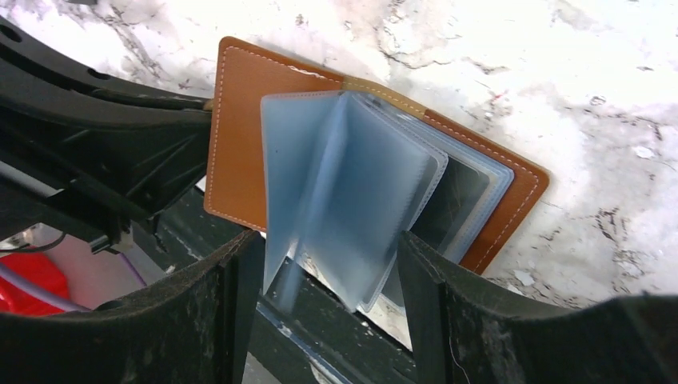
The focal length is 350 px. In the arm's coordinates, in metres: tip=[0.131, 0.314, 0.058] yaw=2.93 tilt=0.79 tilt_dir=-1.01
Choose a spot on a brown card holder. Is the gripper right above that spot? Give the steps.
Brown card holder: pixel (257, 74)
Going straight down, the gripper lands at: (345, 228)
Offset right in the picture ≈ -0.045 m
Offset up in the picture ≈ 0.067 m
Picture right, in the arm's axes = (cos(yaw), sin(yaw)) = (cos(2.93), sin(2.93)) = (-0.978, 0.210)
Picture up, in the arm's axes = (-sin(yaw), cos(yaw)) = (-0.210, -0.978)
Move = offset right × picture right + offset up × picture up = -0.045 × (-0.978, 0.210) + 0.067 × (-0.210, -0.978) = (0.030, -0.075) m
Target = tip + move = (0.131, 0.314) + (0.030, -0.075) = (0.161, 0.239) m
Distance to move = √(0.030² + (-0.075)²) = 0.081 m
Lined up (within 0.02 m)? 0.081 ≥ 0.02, so no
